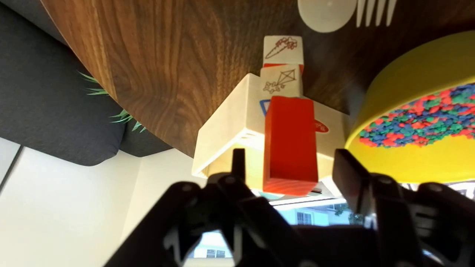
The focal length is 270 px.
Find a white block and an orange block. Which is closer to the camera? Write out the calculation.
White block: pixel (282, 45), depth: about 20.9 cm
Orange block: pixel (291, 173), depth: about 15.7 cm
Comparison: 15.7 < 20.9
Closer to the camera: orange block
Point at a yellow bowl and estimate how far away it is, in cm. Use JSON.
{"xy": [434, 69], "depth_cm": 17.1}
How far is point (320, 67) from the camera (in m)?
0.242
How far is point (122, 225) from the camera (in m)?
1.502
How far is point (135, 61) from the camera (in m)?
0.253
